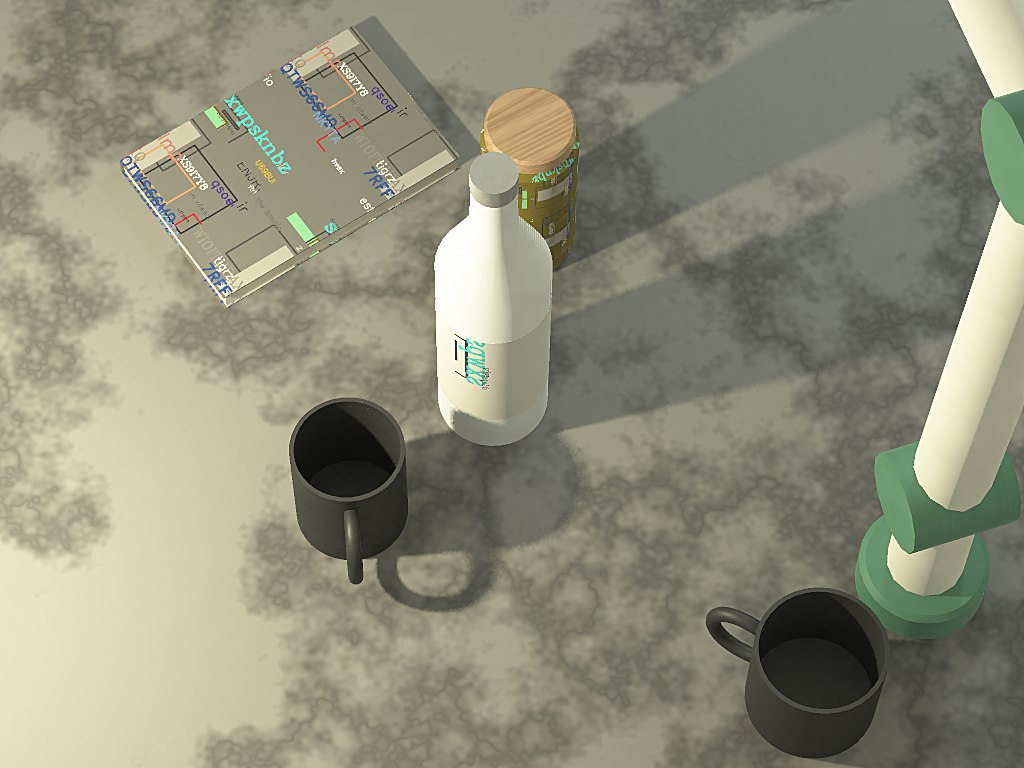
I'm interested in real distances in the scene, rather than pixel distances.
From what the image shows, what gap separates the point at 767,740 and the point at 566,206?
0.391m

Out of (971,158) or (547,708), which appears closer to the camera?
(547,708)

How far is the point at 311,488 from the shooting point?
6.826 ft

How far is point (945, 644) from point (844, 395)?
0.196 meters

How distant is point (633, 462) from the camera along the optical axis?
7.200 ft

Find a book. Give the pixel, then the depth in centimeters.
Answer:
(289, 166), 228.2 centimeters

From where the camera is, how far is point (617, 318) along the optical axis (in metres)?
2.246

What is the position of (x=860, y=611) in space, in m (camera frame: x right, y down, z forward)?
(0.226, 0.147, 2.066)

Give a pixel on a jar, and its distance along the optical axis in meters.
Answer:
[540,160], 2.127 meters

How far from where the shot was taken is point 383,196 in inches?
89.42

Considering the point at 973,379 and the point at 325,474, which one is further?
the point at 325,474

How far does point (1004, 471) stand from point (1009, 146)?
431 millimetres

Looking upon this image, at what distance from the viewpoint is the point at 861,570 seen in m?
2.124

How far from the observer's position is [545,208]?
7.138ft

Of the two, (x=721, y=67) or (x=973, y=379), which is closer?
(x=973, y=379)

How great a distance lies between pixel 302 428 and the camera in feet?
6.914

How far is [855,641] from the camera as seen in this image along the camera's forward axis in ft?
6.911

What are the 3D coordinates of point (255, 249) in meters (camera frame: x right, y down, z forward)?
(-0.181, -0.095, 2.251)

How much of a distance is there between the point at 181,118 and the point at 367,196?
15.7 centimetres
